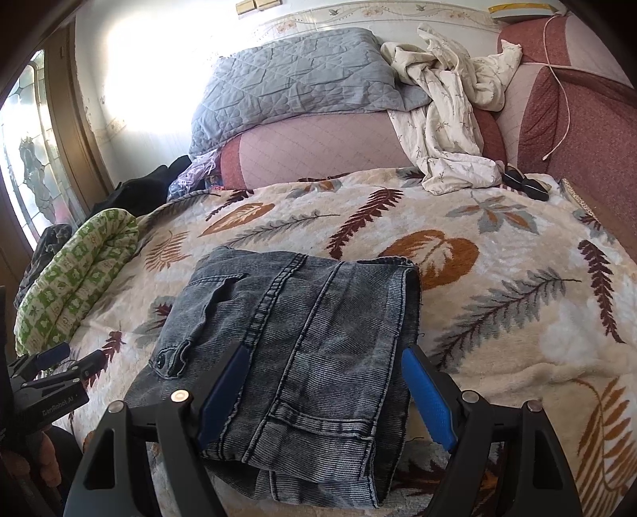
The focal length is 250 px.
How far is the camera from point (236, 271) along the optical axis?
0.762 feet

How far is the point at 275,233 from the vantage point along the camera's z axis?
0.402 meters

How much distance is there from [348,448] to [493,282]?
22.7cm

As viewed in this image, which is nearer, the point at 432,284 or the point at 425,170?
the point at 432,284

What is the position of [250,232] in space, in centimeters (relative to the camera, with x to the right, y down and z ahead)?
(-13.2, -8.8, 43.0)

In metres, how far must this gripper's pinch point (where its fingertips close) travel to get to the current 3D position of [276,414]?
0.053

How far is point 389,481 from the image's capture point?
0.368 feet

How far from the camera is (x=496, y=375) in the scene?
0.493 ft

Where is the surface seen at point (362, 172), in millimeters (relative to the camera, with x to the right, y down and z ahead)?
(87, -236, 499)

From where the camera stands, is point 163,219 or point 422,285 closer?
point 422,285

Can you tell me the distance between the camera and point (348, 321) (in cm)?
17.7

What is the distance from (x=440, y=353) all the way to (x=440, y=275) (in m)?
0.102

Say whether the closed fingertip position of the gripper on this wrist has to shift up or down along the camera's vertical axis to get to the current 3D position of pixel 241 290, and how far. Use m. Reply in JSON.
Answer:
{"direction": "up", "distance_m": 0.028}

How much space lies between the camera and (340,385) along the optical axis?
145mm

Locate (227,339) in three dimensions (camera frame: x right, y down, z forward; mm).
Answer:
(-66, 41, 157)

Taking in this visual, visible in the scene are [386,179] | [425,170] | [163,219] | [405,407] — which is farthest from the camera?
[163,219]

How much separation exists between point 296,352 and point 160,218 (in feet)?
2.136

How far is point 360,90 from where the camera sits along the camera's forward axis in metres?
0.422

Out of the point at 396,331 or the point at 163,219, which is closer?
the point at 396,331

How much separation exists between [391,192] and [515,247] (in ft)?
0.829

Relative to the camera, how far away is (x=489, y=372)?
155 mm

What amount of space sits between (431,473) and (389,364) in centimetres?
8.7

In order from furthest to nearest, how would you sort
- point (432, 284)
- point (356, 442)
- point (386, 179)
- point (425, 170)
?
point (386, 179) > point (425, 170) > point (432, 284) > point (356, 442)

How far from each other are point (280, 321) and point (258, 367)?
3.7cm

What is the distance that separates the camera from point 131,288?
374mm

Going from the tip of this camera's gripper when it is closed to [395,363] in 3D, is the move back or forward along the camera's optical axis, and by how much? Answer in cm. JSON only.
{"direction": "forward", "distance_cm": 2.9}

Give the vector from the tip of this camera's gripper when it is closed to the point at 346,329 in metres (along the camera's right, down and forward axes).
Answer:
(0.016, -0.001, 0.043)
